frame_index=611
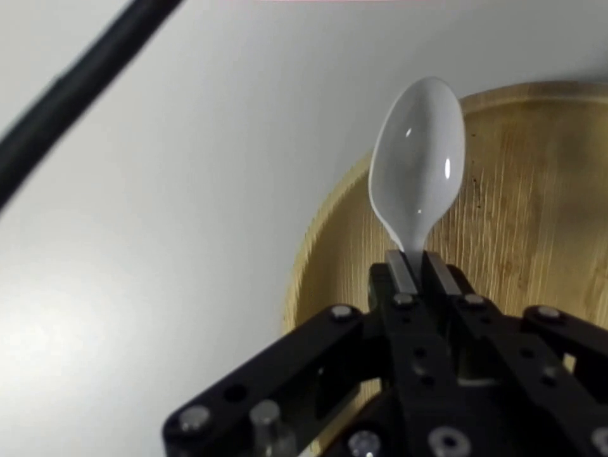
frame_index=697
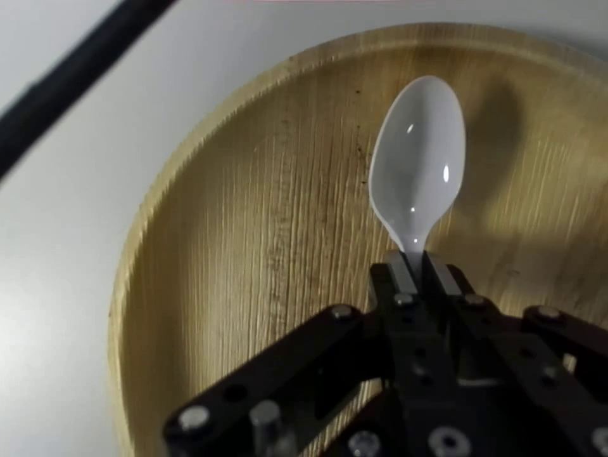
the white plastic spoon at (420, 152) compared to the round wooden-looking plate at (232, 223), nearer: the white plastic spoon
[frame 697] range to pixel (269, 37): 200 mm
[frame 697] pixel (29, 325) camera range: 217 mm
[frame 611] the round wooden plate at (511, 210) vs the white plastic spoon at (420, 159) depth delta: 60 mm
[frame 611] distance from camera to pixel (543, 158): 220 mm
